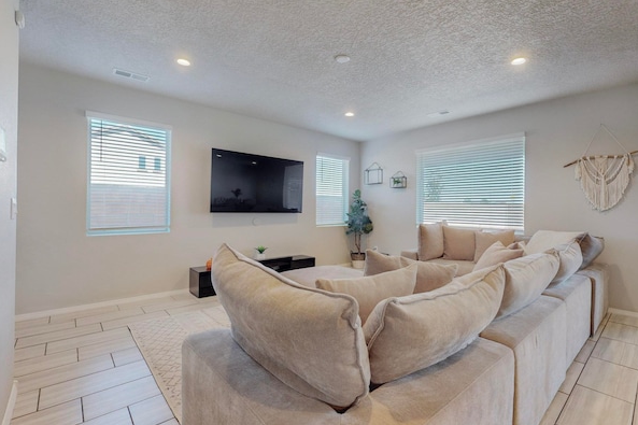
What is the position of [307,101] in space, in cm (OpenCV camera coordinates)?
(-15, -142, 386)

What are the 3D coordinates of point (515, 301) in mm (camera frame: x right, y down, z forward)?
(948, 428, 1442)

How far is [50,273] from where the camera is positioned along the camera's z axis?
3.19 metres

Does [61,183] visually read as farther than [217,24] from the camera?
Yes

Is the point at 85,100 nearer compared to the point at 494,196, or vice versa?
the point at 85,100

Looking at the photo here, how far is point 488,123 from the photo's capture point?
4276 millimetres

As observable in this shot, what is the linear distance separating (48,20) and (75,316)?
106 inches

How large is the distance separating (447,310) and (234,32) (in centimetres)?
248

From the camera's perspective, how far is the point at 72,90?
10.7ft

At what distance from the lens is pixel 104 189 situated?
3473mm

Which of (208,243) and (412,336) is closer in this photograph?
(412,336)

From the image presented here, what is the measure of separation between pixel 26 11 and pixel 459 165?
4.96 metres

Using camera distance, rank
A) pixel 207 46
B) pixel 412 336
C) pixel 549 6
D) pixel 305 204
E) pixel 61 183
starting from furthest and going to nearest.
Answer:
pixel 305 204 → pixel 61 183 → pixel 207 46 → pixel 549 6 → pixel 412 336

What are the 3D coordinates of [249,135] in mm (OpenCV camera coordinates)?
(-1051, -1172, 4572)

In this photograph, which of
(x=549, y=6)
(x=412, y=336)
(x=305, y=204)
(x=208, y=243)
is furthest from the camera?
(x=305, y=204)

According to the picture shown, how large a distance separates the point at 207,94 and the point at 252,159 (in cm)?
109

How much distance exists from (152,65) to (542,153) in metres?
4.62

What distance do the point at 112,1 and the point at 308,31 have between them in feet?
4.42

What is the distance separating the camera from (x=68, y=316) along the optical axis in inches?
125

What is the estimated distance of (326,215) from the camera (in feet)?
18.6

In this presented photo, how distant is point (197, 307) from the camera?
3.46 meters

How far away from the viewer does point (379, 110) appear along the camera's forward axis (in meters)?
4.15

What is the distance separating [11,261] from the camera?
1674mm
